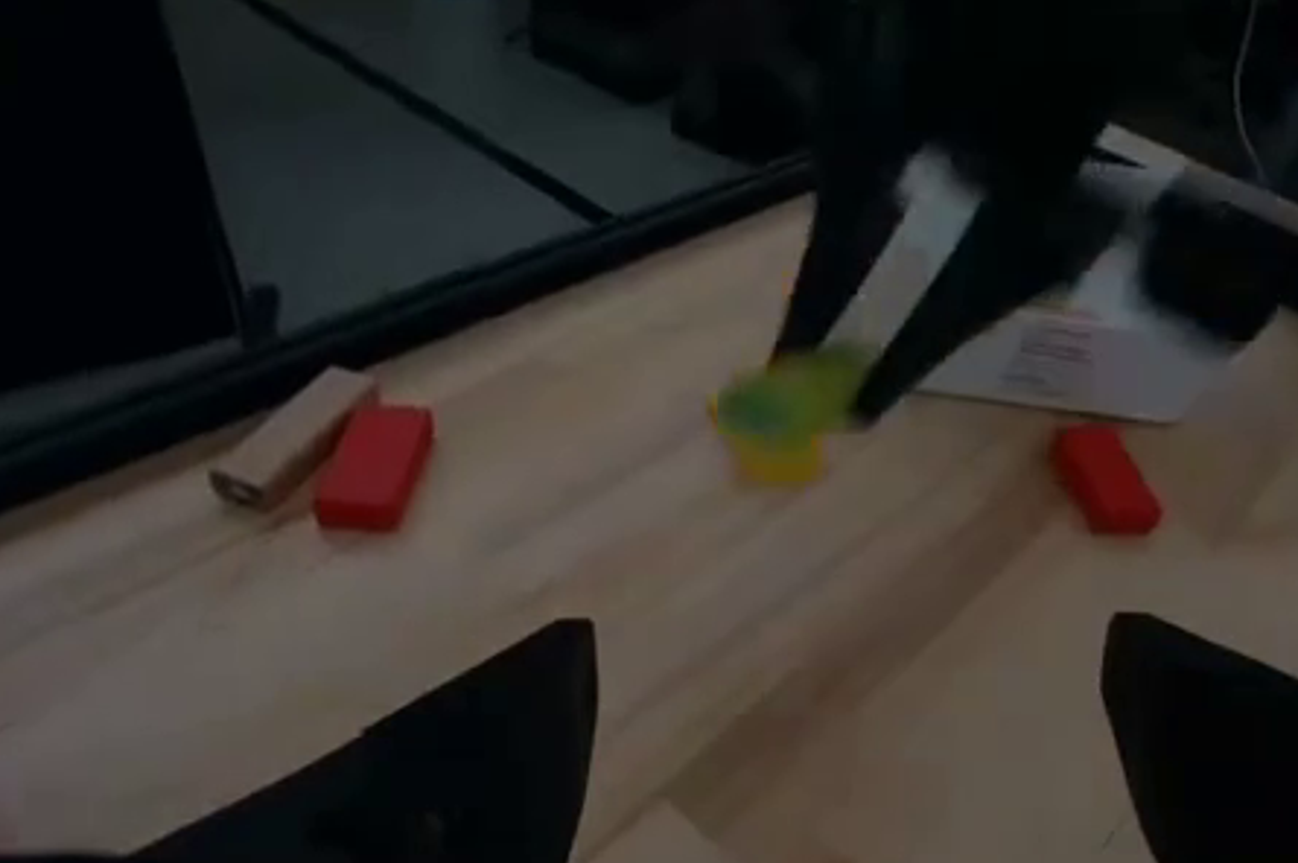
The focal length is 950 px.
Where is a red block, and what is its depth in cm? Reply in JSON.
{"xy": [371, 473], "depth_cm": 36.9}
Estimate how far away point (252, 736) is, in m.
0.30
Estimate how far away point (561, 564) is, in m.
0.37
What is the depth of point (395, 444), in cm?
38.2
